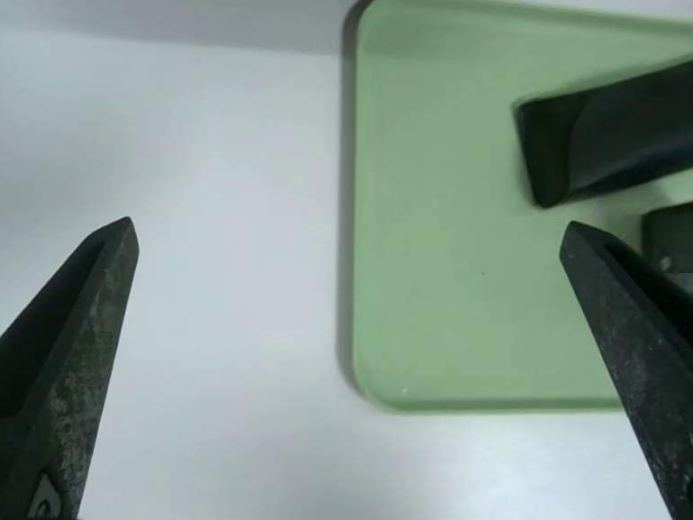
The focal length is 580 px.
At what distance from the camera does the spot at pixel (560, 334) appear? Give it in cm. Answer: It's 38.9 cm away.
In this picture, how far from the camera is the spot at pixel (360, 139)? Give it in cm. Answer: 37.1 cm or so.
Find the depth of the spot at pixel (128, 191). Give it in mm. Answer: 339 mm from the camera.
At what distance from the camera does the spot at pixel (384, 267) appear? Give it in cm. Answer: 36.7 cm from the camera.
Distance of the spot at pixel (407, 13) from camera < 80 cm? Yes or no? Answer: yes
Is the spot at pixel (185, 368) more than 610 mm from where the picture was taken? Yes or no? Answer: no
